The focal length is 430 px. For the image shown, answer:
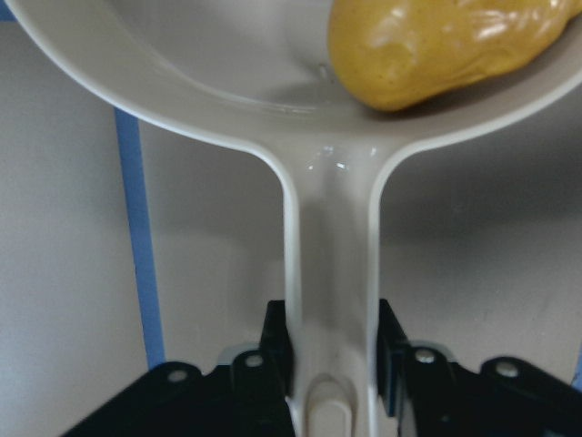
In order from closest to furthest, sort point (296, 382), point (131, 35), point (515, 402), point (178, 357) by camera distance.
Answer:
1. point (515, 402)
2. point (296, 382)
3. point (131, 35)
4. point (178, 357)

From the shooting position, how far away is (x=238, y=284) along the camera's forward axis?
0.216 meters

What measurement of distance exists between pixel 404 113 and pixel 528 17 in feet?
0.152

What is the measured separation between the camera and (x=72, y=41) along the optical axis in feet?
0.437

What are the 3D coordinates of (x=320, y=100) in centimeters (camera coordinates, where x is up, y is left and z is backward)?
(4.8, -0.9, -17.6)

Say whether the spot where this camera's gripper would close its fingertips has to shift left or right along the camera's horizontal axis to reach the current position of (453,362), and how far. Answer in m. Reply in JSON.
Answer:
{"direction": "right", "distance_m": 0.029}

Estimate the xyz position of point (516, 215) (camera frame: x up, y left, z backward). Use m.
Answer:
(0.001, -0.108, -0.210)

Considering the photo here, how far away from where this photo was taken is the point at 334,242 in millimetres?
137

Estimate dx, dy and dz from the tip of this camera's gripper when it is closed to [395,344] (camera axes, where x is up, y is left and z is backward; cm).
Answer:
(0.3, -1.5, 4.1)

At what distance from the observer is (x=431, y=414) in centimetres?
7.9

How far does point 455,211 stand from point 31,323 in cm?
22.2

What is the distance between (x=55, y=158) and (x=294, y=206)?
0.130 metres

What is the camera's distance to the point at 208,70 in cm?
17.0

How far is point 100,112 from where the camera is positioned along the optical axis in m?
0.190

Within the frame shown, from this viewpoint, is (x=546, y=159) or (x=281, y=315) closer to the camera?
(x=281, y=315)

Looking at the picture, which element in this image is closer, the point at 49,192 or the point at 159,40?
the point at 159,40

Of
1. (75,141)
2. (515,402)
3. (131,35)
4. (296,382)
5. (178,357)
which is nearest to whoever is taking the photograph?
(515,402)

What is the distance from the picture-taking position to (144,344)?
0.735 ft

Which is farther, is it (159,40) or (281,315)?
(159,40)

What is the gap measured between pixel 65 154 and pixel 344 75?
5.23 inches

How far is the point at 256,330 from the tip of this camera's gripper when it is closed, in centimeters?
7.6

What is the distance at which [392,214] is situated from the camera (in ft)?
0.680

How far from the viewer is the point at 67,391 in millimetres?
230

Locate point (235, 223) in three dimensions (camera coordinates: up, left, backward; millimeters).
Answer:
(-3, 30, -207)

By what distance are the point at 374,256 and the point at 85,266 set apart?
15.1 cm

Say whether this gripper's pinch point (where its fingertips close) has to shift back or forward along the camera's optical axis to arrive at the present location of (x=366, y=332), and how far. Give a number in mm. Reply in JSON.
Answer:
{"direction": "back", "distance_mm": 26}

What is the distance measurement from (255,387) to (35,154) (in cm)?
16.3
